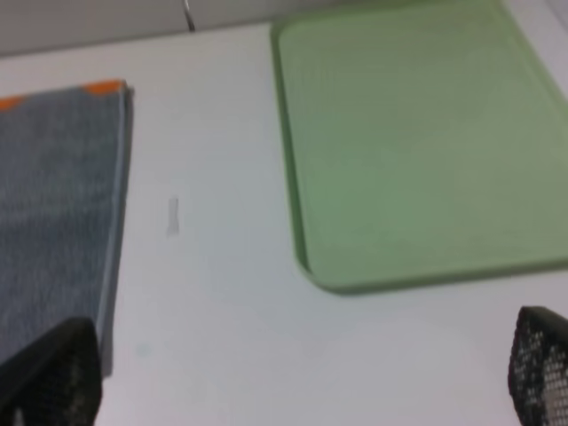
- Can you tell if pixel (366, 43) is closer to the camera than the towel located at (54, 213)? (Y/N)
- N
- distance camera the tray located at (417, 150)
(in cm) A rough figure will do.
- 50 cm
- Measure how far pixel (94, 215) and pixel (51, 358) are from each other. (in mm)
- 403 mm
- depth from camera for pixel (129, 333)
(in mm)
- 408 mm
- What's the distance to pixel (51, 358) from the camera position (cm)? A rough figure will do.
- 9 cm
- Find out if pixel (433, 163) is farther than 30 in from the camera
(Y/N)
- N
